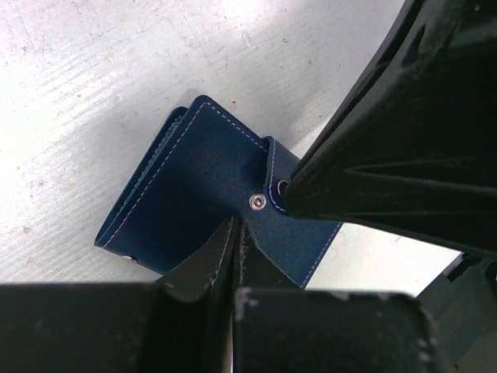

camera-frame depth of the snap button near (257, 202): 15 cm.
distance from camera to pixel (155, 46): 14 cm.
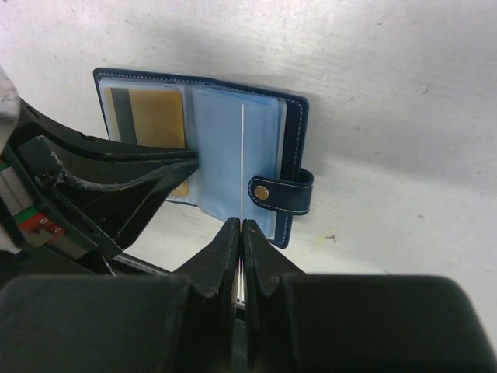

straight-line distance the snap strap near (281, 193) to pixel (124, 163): 9 cm.
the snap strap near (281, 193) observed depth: 19 cm.
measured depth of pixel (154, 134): 22 cm.
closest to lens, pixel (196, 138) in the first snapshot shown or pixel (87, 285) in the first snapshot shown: Pixel (87, 285) in the first snapshot shown.
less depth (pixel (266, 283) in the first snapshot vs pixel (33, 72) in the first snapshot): Pixel (266, 283) in the first snapshot.
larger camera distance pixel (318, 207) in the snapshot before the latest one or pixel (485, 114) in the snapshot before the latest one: Pixel (318, 207) in the snapshot before the latest one.
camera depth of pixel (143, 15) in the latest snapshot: 19 cm.
